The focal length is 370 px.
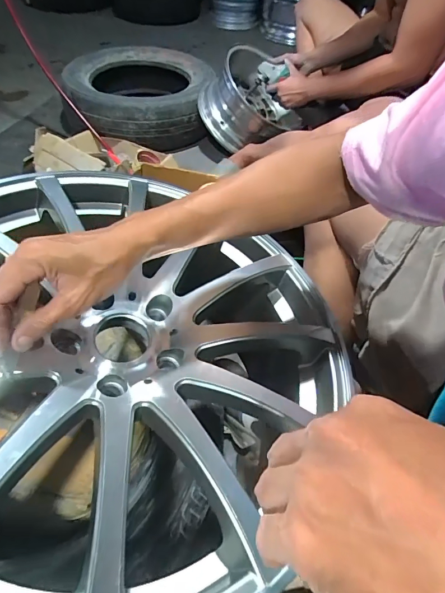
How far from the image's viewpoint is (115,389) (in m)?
0.387

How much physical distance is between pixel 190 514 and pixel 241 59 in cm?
118.3

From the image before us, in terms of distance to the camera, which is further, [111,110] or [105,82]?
[105,82]

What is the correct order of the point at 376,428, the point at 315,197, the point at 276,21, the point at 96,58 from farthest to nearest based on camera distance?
the point at 276,21 → the point at 96,58 → the point at 315,197 → the point at 376,428

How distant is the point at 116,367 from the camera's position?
0.381 meters

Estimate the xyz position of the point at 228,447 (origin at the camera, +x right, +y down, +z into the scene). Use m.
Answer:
(0.009, 0.254, 0.654)

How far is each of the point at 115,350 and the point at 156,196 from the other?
0.230 meters

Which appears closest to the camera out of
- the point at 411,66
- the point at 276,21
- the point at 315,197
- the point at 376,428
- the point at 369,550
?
the point at 369,550

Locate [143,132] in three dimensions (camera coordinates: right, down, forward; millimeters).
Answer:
(-256, -531, 1144)

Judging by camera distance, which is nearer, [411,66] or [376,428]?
[376,428]

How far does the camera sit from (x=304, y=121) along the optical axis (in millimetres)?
1179

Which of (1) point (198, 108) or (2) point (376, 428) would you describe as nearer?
(2) point (376, 428)

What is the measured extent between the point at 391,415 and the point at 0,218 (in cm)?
47.9

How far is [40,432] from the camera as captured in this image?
0.292m

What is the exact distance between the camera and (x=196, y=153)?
1.214 meters

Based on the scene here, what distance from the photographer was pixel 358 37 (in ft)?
3.138

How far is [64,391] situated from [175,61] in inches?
57.66

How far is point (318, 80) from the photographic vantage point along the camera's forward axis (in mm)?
947

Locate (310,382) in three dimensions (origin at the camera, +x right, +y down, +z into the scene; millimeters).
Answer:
(101, 99, 444)

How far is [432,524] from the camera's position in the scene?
0.357ft

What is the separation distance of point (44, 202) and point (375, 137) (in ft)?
1.307

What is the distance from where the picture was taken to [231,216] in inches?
13.74

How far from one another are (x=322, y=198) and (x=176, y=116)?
959 mm
